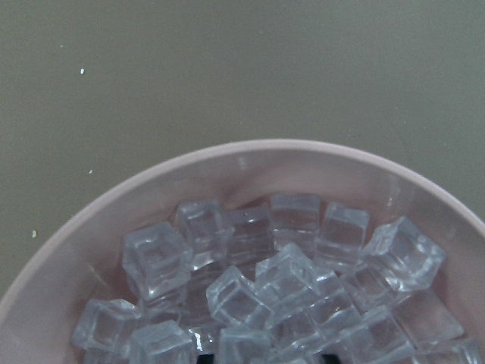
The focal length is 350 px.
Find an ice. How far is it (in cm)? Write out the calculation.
Location: (157, 254)
Edges: (146, 227), (169, 291)
Apparent size = √((169 − 146)² + (291 − 227)²) = 68 px
Physical size ≈ 2.9 cm
Distance = focal length × physical size / apparent size = 350 × 2.9 / 68 = 14.9 cm
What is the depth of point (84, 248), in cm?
12.5
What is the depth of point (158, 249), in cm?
14.9
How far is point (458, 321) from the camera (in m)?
0.153
